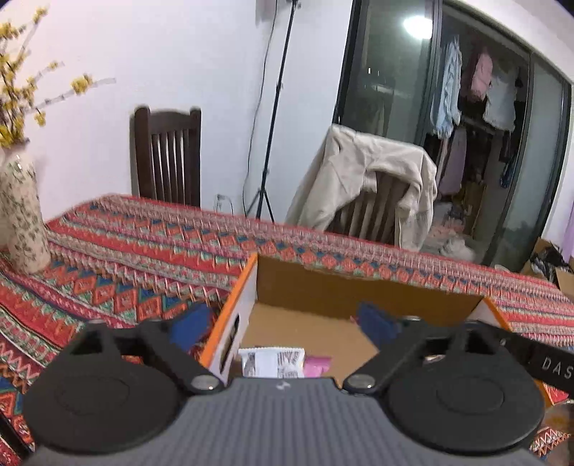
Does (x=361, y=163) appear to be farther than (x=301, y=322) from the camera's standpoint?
Yes

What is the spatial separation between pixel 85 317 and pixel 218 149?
116.3 centimetres

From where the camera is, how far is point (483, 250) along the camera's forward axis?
228.1cm

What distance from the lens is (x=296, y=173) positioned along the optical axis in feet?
5.80

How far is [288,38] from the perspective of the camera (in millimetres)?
1349

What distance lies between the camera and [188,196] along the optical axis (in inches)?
40.52

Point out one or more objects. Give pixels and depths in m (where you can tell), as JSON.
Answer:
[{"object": "pink packet", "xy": [317, 364], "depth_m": 0.227}, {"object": "open cardboard box", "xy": [248, 286]}, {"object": "flowered vase", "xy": [22, 219]}, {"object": "white printed snack packet", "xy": [272, 362], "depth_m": 0.203}, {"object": "beige jacket", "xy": [373, 179], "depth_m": 1.044}, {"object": "dark wooden chair", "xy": [166, 154], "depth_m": 0.800}]

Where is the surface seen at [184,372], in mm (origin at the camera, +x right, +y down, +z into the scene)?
(-26, 36, 62)

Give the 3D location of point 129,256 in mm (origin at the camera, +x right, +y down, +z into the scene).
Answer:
(-244, 28, 373)

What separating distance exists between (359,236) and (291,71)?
1135mm

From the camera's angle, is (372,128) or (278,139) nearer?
(278,139)

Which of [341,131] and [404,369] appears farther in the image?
[341,131]

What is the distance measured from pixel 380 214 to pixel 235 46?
3.566 ft

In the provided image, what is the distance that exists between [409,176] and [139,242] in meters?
0.99

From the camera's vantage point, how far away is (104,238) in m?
0.40

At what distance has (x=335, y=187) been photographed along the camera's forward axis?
3.404 ft

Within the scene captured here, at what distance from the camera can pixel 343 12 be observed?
4.326 ft

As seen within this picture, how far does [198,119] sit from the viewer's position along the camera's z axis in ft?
3.11
